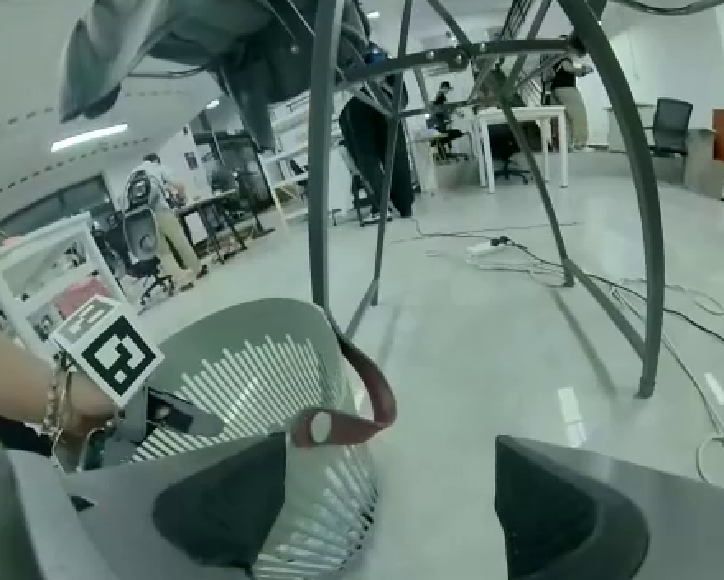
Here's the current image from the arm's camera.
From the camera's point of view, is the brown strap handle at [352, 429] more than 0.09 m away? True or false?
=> True.
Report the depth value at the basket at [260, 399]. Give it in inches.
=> 15.9 in.
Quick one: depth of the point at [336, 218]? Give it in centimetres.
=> 270.4 cm.
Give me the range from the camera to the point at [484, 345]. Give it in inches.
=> 21.1 in.
